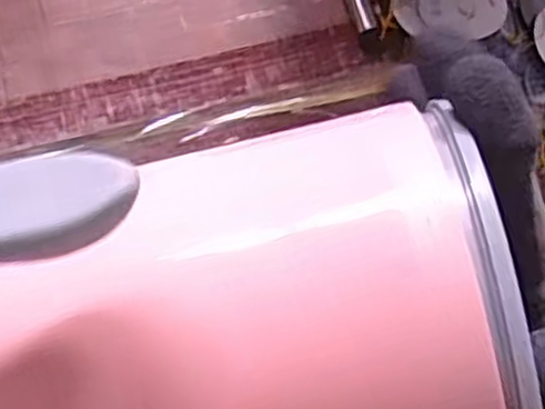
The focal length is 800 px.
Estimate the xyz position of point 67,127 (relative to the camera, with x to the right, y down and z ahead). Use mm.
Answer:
(-124, -47, 477)

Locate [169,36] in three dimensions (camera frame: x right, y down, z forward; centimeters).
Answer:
(-6.6, -10.8, 50.2)

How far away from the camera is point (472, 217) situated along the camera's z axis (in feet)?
0.676

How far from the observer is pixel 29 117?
1.568ft

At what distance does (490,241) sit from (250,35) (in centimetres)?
33.4

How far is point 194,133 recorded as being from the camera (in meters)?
0.485

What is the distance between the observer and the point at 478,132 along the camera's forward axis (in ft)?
0.736

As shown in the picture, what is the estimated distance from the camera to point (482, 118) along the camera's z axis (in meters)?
0.224

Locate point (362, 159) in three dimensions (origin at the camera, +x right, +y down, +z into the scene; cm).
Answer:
(2.5, -1.3, 22.3)

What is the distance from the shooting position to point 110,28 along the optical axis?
1.647ft

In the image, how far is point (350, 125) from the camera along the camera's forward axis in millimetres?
231

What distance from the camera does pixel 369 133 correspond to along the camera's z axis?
227 mm

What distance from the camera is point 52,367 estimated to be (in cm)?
20.8

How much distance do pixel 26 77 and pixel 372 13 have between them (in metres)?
0.223

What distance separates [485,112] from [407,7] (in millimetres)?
306
